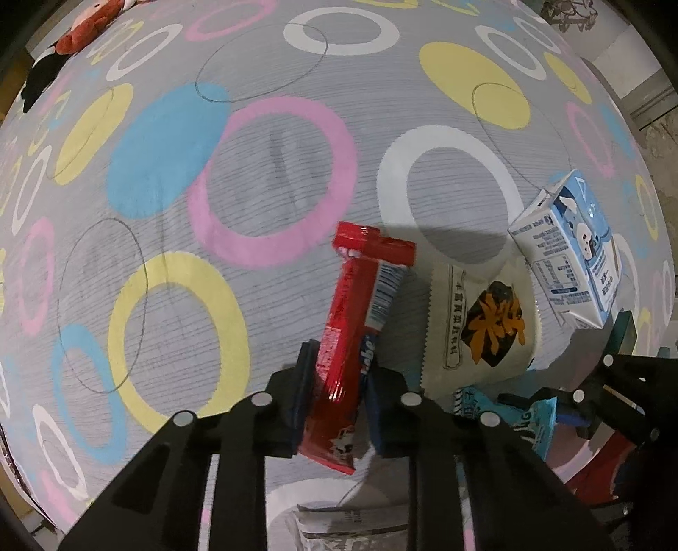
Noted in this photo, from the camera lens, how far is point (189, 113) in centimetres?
12.9

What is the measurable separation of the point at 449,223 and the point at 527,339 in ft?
0.257

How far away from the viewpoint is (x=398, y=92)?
0.454 ft

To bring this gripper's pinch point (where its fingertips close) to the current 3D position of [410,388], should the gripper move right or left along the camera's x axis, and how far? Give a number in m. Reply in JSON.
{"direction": "right", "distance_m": 0.038}

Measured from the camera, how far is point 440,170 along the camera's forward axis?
13.4 cm

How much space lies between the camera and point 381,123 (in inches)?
5.32

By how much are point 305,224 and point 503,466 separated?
12.8 centimetres

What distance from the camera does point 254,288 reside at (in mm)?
123

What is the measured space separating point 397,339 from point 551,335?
11.4 centimetres

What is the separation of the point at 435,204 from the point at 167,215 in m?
0.153

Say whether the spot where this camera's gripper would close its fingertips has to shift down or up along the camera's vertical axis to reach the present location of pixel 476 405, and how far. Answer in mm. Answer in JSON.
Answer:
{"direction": "down", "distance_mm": 27}

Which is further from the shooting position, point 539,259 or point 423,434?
point 539,259

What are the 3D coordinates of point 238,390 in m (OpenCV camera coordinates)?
(-0.050, 0.053, 0.117)

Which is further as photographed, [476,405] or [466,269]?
[466,269]

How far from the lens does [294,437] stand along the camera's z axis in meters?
0.069

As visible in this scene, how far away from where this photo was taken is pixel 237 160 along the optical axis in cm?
12.8

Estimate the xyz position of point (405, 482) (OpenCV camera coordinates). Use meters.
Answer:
(0.040, 0.115, 0.115)

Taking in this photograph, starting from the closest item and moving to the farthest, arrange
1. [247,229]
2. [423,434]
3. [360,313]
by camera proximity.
1. [423,434]
2. [360,313]
3. [247,229]

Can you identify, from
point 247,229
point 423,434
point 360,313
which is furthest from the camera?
point 247,229

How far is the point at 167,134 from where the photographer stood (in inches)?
5.00

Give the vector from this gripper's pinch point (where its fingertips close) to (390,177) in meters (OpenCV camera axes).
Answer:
(0.029, -0.094, 0.001)

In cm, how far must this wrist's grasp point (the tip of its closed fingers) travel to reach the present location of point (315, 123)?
13.1

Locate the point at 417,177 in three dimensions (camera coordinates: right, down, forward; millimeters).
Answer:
(45, -60, 133)

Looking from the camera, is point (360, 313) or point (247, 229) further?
point (247, 229)

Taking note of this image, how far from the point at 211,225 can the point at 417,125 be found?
136 millimetres

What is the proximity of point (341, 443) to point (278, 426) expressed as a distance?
0.116 feet

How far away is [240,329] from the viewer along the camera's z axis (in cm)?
12.0
